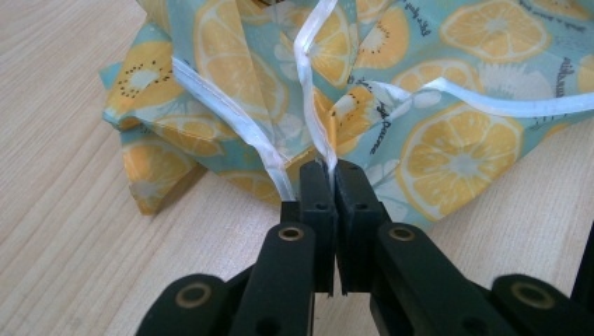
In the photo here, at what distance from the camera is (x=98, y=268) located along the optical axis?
0.502ft

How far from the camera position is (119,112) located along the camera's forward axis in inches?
5.37

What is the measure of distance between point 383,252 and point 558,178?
0.493ft

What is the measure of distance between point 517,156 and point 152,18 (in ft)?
0.560

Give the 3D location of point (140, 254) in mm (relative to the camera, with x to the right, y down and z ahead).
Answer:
(-79, 44, 154)

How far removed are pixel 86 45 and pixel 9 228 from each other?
0.117m

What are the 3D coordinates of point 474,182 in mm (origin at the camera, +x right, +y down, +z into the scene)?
(69, 6, 117)

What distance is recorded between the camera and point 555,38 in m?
0.155

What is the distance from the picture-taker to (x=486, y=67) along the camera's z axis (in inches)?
5.98

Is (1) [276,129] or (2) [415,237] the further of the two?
(1) [276,129]

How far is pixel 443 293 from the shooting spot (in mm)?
53

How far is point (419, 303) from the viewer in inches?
2.02

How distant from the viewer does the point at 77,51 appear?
192mm

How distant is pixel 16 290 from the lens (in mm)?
152

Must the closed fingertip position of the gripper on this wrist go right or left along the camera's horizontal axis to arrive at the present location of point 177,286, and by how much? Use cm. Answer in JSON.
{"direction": "left", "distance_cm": 3.3}

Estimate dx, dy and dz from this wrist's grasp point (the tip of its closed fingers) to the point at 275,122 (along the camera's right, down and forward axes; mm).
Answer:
(-18, -26, 10)

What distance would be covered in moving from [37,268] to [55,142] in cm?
7.0

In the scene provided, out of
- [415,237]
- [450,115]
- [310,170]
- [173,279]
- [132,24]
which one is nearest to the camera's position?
[415,237]

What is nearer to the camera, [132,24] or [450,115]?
[450,115]

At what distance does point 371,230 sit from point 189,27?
9.1cm

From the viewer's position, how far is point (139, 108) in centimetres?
13.3

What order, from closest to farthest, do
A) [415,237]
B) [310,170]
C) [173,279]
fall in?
1. [415,237]
2. [310,170]
3. [173,279]

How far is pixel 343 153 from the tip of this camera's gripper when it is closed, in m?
0.016

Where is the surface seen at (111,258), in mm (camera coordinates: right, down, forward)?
(-95, 46, 154)

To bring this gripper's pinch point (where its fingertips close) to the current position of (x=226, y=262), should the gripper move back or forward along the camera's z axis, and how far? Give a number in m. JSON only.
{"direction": "forward", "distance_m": 0.037}

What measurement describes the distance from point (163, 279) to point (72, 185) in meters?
0.075

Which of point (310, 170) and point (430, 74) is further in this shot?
point (430, 74)
